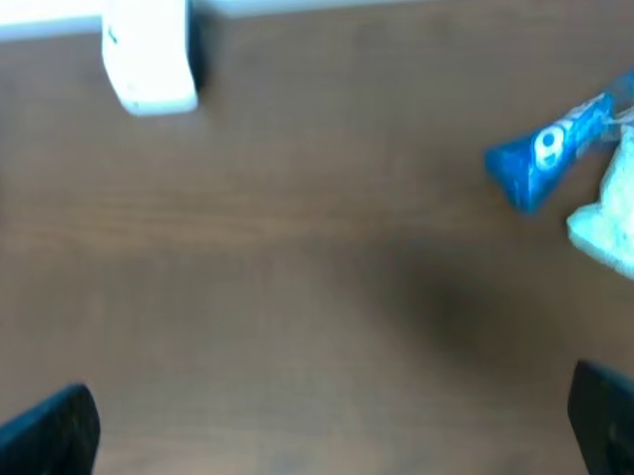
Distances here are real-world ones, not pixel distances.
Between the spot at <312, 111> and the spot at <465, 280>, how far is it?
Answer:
23.6cm
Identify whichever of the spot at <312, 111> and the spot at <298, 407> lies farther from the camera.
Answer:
the spot at <312, 111>
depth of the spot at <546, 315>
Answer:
36.6cm
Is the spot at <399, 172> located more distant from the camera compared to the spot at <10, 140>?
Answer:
no
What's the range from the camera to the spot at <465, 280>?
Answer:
38.7cm
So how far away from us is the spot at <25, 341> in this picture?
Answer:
40.3cm
